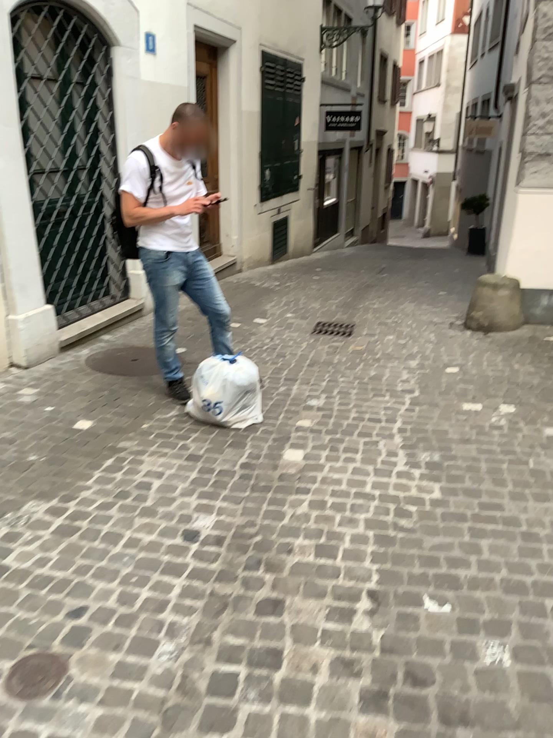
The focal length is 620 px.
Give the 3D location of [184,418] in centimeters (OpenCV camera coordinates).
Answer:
(-55, 30, 363)

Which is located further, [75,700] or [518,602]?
[518,602]

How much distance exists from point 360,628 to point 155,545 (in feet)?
2.89

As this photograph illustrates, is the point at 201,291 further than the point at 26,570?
Yes

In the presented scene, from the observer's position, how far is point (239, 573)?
2285mm

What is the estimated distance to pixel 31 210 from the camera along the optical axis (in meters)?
4.28

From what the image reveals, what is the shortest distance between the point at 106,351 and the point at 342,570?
2968 millimetres

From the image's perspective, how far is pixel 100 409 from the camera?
3691 millimetres

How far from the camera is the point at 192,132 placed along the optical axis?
11.0 ft

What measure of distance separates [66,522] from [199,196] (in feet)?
6.11

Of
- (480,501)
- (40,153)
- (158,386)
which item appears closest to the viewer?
(480,501)

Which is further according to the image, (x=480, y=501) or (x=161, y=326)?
(x=161, y=326)

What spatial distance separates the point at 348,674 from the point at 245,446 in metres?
1.59

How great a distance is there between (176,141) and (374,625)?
260 cm

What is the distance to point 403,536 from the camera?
2484mm

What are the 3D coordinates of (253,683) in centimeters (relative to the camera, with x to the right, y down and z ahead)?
(-7, 92, 180)

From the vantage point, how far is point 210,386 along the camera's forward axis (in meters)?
3.39

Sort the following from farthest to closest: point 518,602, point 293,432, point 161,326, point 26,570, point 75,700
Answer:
point 161,326 → point 293,432 → point 26,570 → point 518,602 → point 75,700

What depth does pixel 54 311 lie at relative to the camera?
4953mm

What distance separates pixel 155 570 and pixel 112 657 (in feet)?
1.39

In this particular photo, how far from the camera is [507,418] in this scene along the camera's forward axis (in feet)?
11.8

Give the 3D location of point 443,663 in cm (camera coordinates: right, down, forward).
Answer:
(50, 89, 186)

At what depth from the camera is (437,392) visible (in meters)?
4.01
